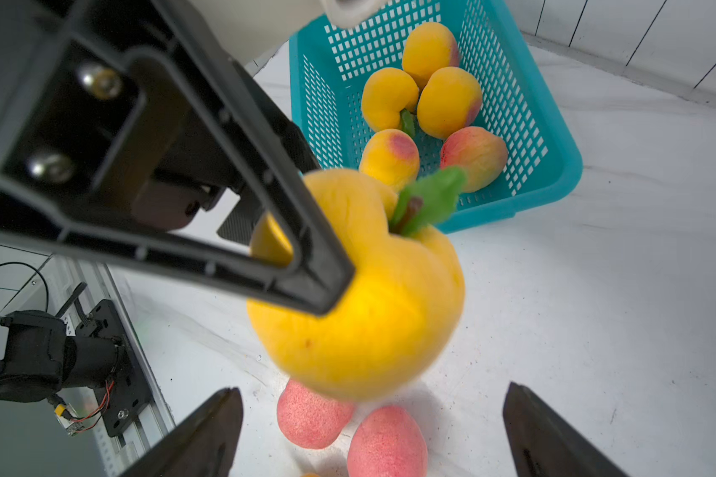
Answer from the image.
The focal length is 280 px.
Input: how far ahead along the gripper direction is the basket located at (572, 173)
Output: approximately 6.9 in
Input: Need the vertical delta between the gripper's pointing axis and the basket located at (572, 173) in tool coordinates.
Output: up 1.2 in
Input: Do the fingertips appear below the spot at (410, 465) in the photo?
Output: no
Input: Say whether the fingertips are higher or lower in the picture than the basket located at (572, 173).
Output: lower
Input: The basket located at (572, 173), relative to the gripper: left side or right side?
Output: right
